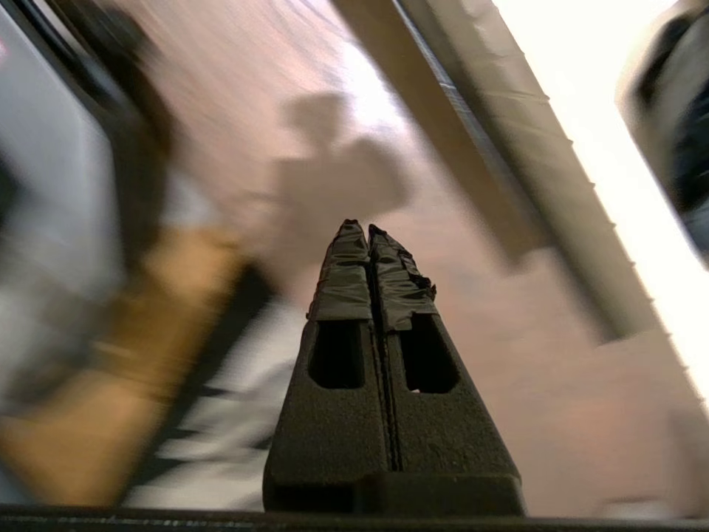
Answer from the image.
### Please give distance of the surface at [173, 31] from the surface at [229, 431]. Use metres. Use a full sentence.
As the crow flies, the surface at [173, 31] to the surface at [229, 431] is 0.603 metres.

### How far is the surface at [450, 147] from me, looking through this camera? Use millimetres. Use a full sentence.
The distance from the camera to the surface at [450, 147] is 608 millimetres.

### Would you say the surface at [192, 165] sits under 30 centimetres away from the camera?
no

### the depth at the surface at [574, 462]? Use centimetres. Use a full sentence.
In camera coordinates, the surface at [574, 462] has a depth of 75.8 centimetres.

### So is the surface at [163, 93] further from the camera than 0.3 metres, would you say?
yes

